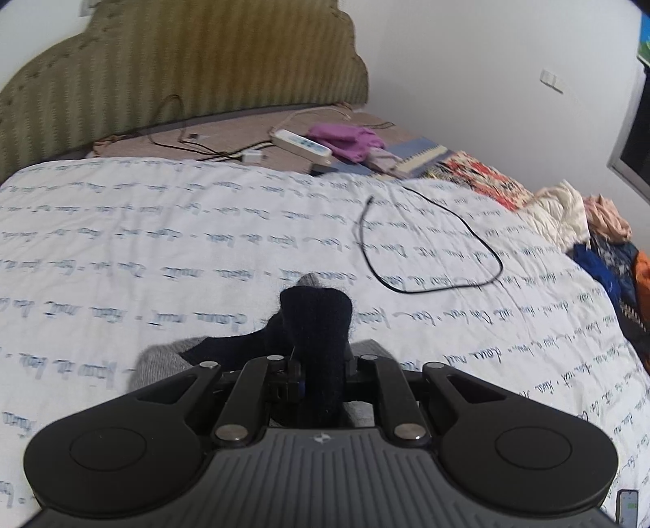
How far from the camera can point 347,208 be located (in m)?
0.509

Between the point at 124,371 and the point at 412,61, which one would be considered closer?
the point at 124,371

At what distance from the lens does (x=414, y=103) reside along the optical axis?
1.737 metres

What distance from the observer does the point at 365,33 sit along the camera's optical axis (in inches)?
56.66

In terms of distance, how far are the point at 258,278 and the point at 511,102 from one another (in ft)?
6.352

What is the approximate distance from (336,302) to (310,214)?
36.0 cm

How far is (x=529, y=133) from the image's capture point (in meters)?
1.418

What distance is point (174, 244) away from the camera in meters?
0.344

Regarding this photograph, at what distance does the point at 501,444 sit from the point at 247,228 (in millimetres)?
391

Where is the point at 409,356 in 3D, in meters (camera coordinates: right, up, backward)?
(0.092, -0.090, -0.300)

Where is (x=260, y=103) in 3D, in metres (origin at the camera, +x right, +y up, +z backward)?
(-0.252, 0.687, -1.107)

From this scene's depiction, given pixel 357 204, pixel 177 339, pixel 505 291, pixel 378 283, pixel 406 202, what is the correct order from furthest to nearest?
pixel 406 202 → pixel 357 204 → pixel 505 291 → pixel 378 283 → pixel 177 339

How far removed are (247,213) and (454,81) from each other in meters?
1.826

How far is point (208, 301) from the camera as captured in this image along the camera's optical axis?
0.969 feet

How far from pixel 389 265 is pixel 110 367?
358 mm

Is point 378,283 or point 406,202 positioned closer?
point 378,283

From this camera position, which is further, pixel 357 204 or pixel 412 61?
pixel 412 61

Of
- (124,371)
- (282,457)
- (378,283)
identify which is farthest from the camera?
(378,283)

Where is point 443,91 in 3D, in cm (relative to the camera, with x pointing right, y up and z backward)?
(77.9, 113.7, -159.4)

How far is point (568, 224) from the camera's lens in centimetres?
61.8

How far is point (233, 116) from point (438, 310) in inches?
40.58

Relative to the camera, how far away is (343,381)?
0.107 meters

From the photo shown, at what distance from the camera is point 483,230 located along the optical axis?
0.562 m
